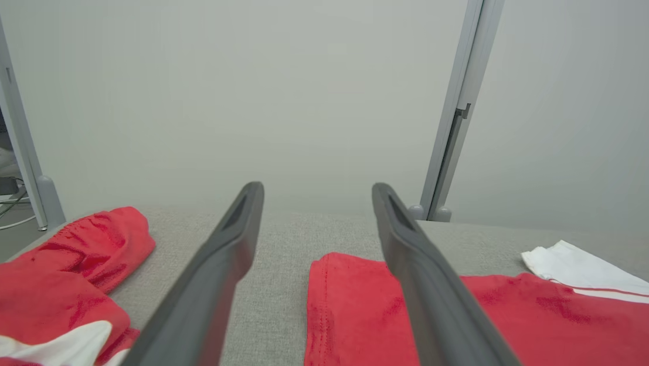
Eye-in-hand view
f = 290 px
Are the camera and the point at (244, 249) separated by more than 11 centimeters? no
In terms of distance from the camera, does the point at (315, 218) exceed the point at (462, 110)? no
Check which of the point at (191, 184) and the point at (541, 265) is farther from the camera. the point at (191, 184)
